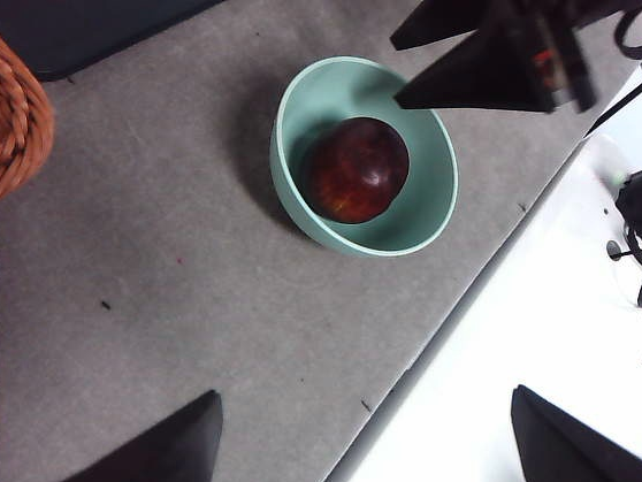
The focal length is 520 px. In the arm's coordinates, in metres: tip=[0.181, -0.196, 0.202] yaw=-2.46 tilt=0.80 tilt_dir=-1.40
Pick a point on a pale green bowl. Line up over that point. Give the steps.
Pale green bowl: pixel (338, 89)
Where the gripper would land: (217, 429)
Error right in the image ≈ 0.050 m
Error up in the image ≈ 0.203 m
Image right, in the arm's axes = (cos(yaw), sin(yaw)) = (cos(-2.46), sin(-2.46)) = (-0.777, -0.630)
Image up, in the arm's axes = (-sin(yaw), cos(yaw)) = (0.630, -0.777)
Move = error right * image right + error up * image up = 0.050 * (-0.777, -0.630) + 0.203 * (0.630, -0.777) = (0.089, -0.189) m
Goal = tip + move = (0.181, -0.196) + (0.089, -0.189) = (0.270, -0.385) m
Distance to move = sqrt(0.089^2 + (-0.189)^2) = 0.209 m
Lined up before moving (within 0.02 m)? 0.209 >= 0.02, so no
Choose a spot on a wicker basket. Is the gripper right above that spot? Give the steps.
Wicker basket: pixel (21, 106)
Where the gripper would land: (217, 429)
Error right in the image ≈ -0.101 m
Error up in the image ≈ 0.120 m
Image right, in the arm's axes = (cos(yaw), sin(yaw)) = (cos(-2.46), sin(-2.46)) = (-0.777, -0.630)
Image up, in the arm's axes = (-sin(yaw), cos(yaw)) = (0.630, -0.777)
Move = error right * image right + error up * image up = -0.101 * (-0.777, -0.630) + 0.120 * (0.630, -0.777) = (0.154, -0.030) m
Goal = tip + move = (0.181, -0.196) + (0.154, -0.030) = (0.335, -0.226) m
Distance to move = sqrt(0.154^2 + (-0.030)^2) = 0.157 m
Lined up (within 0.02 m)? 0.157 >= 0.02, so no
